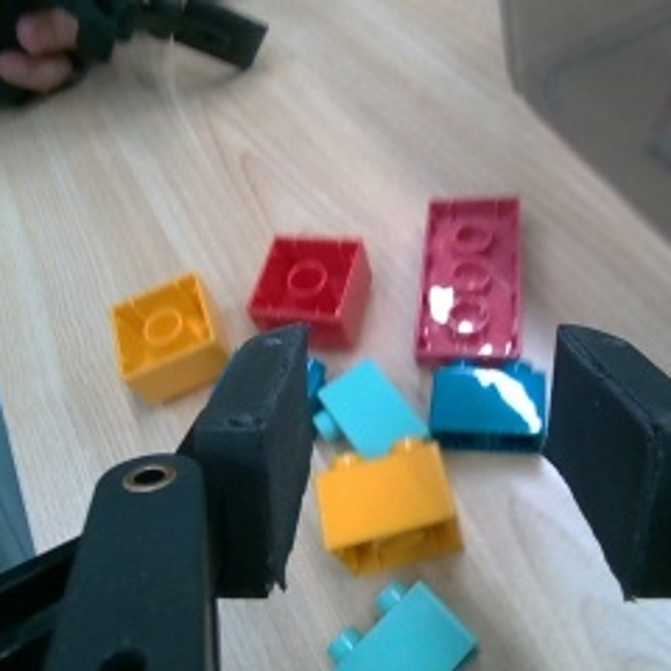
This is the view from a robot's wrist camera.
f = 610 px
- width (the orange-yellow brick at 384,496) (cm): 3.0
- viewer distance to the orange-yellow brick at 384,496 (cm): 14.4
